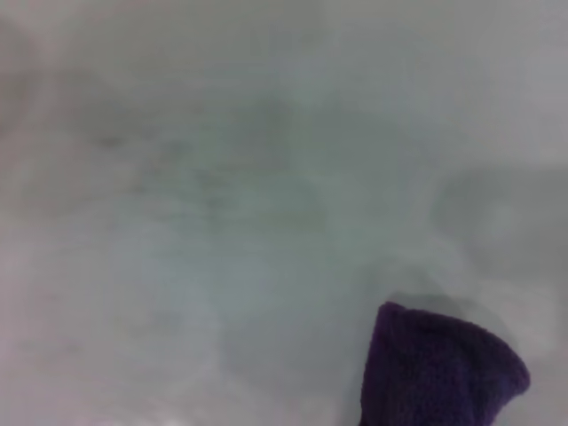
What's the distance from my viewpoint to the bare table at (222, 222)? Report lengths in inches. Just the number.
9.8
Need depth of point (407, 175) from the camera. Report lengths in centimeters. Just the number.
25.7
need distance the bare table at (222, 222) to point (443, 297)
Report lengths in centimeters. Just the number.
10.8
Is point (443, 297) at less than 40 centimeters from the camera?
yes
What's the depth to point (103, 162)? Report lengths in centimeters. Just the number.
24.9
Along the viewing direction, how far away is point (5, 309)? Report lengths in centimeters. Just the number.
24.1
